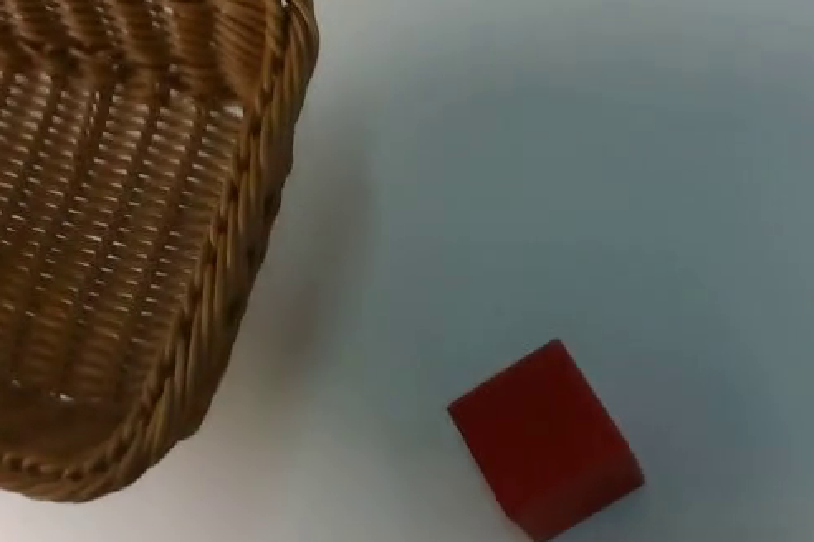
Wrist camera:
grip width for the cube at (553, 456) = 0.047 m.
